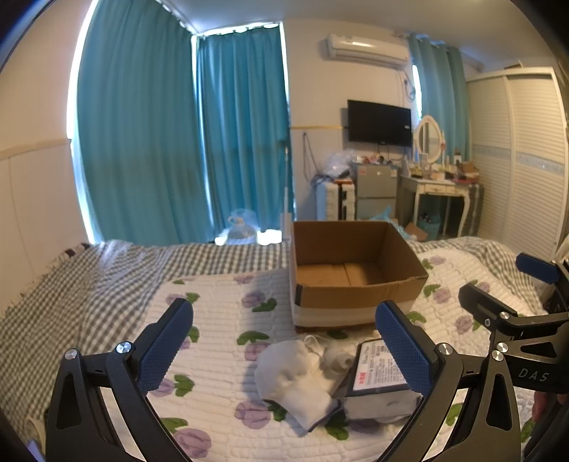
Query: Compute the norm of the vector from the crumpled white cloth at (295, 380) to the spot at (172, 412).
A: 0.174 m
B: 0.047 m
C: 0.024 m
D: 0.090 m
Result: A
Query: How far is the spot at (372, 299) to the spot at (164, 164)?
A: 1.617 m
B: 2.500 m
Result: A
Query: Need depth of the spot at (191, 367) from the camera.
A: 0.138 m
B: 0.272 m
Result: B
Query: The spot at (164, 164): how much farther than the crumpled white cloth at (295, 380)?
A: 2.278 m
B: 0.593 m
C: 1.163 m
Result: C
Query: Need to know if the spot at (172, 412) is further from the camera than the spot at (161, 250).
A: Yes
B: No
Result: B
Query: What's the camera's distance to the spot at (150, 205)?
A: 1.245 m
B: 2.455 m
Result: A
